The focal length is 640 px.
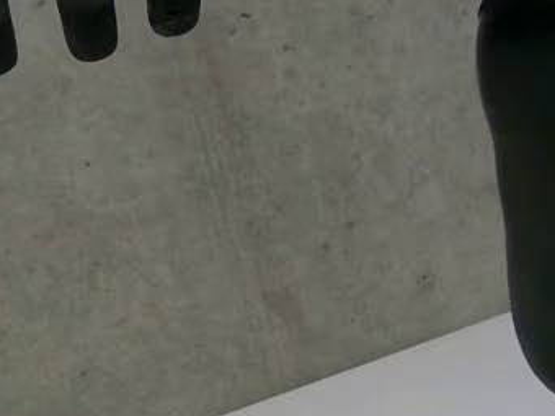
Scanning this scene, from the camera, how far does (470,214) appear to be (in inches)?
32.52

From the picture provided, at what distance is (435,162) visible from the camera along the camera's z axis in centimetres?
80.9

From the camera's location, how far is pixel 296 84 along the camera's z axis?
75.2 centimetres

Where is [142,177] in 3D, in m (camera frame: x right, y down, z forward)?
(-0.147, -0.034, 0.696)

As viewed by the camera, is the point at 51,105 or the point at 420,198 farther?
the point at 420,198

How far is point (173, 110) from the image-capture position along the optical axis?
2.321ft

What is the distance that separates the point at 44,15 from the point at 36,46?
0.108 ft

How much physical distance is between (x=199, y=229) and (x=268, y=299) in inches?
4.54

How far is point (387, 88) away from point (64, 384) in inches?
19.79

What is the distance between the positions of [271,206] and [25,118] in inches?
11.27

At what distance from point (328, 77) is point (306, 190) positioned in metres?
0.130

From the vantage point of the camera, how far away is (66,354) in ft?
2.195

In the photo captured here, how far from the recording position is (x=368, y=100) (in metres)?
0.780

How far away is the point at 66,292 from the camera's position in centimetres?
67.0

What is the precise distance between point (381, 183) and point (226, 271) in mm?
214

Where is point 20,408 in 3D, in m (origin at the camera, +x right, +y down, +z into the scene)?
(-0.280, 0.218, 0.653)

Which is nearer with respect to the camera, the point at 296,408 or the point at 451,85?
the point at 296,408

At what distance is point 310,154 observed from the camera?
0.758m

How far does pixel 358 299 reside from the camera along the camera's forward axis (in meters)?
0.780

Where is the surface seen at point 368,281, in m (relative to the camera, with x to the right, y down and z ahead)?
(0.107, 0.089, 0.783)

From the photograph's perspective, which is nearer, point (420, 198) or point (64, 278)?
point (64, 278)
